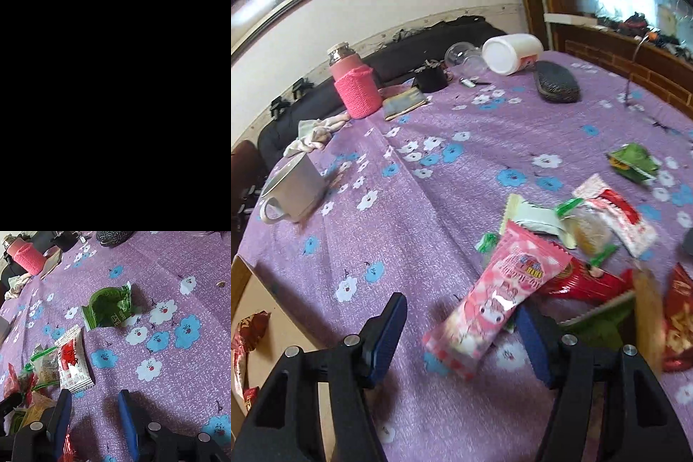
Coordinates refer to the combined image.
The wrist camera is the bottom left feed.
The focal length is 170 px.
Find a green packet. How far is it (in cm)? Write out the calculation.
Position in the image: (110, 308)
Endpoints: (104, 288), (111, 327)
Span in the image = √((111 - 104)² + (327 - 288)²) = 40 px
Physical span ≈ 3.8 cm
Depth = focal length · physical span / span in the image = 170 · 3.8 / 40 = 16.1 cm
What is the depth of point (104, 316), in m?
0.153
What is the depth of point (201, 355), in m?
0.100
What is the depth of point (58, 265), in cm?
41.1
